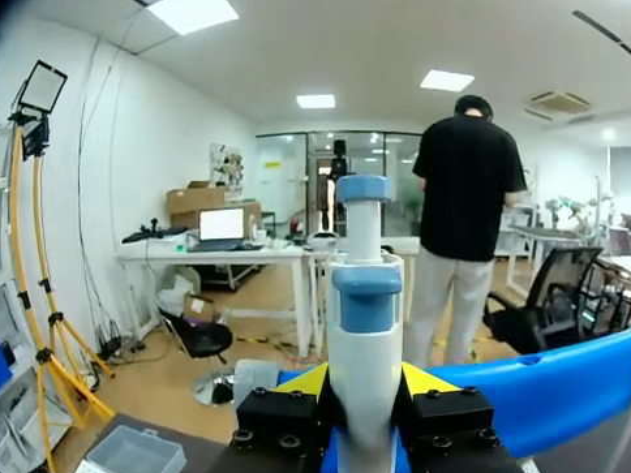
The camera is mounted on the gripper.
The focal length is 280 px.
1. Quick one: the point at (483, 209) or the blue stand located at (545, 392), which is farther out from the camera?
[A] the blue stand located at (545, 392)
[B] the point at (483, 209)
B
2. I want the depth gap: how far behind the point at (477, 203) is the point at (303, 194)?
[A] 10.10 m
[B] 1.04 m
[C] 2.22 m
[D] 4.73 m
D
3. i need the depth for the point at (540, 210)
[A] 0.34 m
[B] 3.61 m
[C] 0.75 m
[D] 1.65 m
B
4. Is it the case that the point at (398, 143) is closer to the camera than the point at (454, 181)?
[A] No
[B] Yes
A
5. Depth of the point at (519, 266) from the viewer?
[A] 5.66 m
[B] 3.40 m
B
